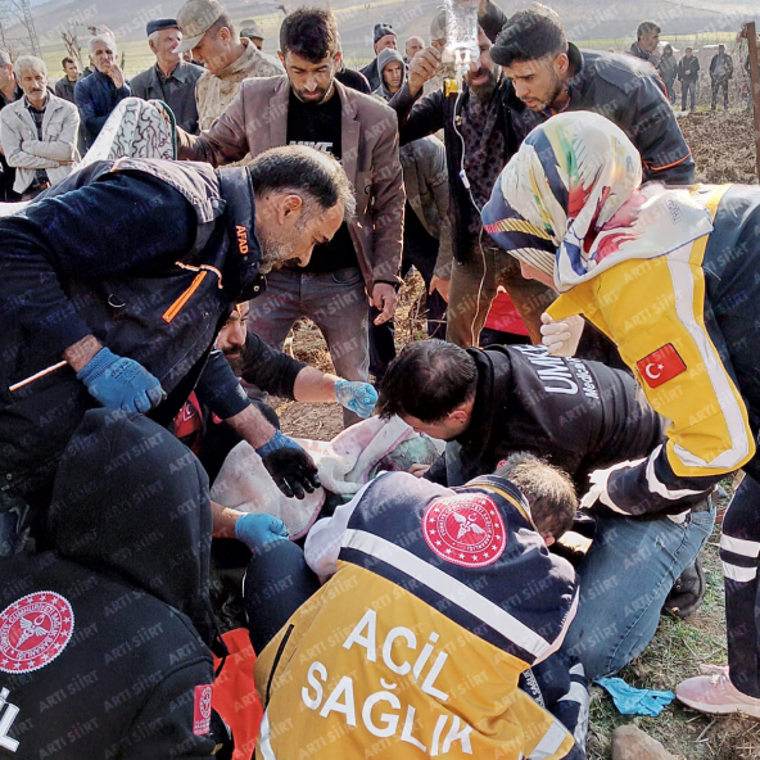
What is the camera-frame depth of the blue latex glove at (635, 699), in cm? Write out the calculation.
Opposite edges: (596, 683), (671, 702)
Physical span parallel to the image plane ≈ 22.5 cm
Span in the image = √((671 - 596)² + (702 - 683)²) = 77 px
Focal length ≈ 820 px
Depth = focal length · physical span / span in the image = 820 · 22.5 / 77 = 239.6 cm
